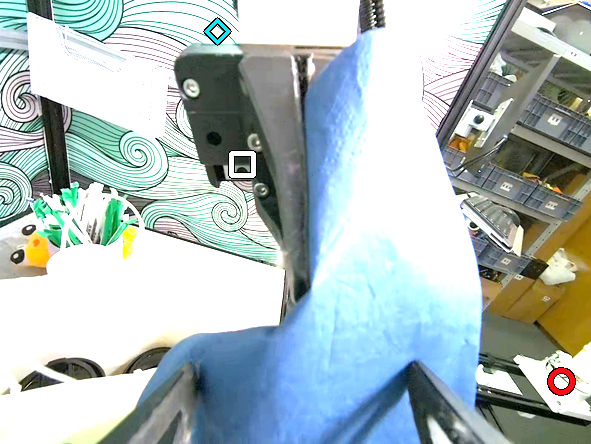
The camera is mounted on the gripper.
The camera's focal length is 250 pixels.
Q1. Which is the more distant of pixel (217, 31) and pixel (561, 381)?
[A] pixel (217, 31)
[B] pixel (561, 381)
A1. B

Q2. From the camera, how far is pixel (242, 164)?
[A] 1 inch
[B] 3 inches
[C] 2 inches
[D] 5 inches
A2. D

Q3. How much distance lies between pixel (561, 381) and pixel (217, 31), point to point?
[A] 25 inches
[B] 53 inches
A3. B

